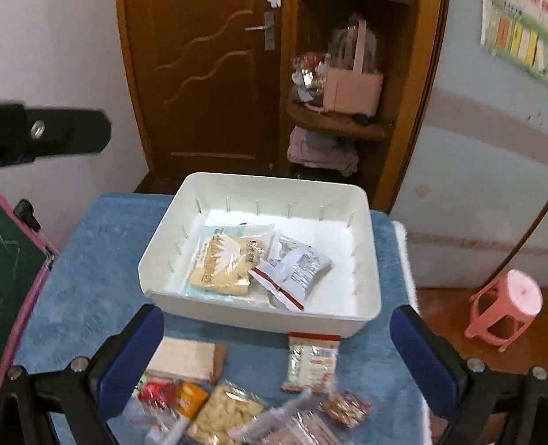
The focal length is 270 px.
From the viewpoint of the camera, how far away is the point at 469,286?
1.10 m

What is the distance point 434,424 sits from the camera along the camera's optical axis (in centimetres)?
69.2

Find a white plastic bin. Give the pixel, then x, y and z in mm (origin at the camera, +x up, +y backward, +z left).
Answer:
[365,233], at (-16, -401, -140)

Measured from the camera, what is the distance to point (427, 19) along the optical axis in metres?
0.40

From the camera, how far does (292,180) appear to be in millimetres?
456

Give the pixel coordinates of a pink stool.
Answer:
(506, 308)

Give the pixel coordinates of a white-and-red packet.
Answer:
(314, 361)

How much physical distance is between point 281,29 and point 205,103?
552 mm

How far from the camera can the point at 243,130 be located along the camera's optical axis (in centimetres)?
139.8

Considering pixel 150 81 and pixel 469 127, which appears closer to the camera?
pixel 469 127

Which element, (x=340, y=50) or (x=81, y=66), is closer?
(x=340, y=50)

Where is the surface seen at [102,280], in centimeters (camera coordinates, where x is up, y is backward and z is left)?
(-10.2, -40.3, 30.4)

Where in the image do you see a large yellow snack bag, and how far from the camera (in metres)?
[223, 264], 0.401 metres

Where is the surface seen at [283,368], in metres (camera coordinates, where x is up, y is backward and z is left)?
(-0.192, -0.319, -0.012)

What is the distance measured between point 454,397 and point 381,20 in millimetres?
945

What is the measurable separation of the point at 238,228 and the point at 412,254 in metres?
0.82

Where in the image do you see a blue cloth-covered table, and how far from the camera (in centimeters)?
(99, 268), 42.0 centimeters

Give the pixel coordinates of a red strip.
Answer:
(298, 268)

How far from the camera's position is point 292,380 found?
0.971 ft

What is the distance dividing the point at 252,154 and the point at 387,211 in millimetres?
900

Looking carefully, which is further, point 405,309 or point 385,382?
point 385,382

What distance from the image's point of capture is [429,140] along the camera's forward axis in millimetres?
639

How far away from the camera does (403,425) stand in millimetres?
249
